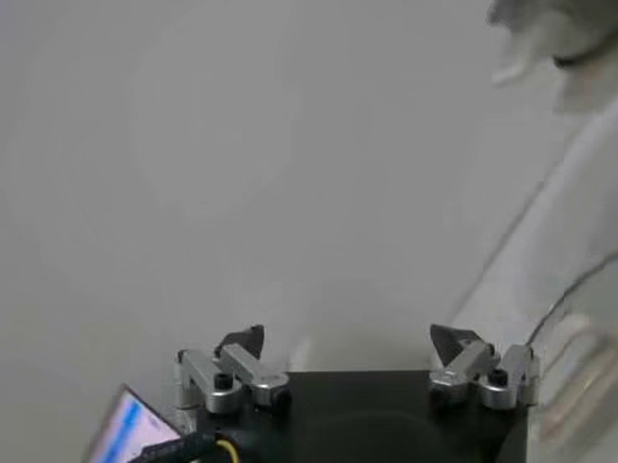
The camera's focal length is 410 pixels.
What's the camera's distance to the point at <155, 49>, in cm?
66.2cm.
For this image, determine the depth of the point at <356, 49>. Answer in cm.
62.1cm.
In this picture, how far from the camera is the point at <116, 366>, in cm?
81.2cm.
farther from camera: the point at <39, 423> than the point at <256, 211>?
Yes.
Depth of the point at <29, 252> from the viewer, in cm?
76.9cm.
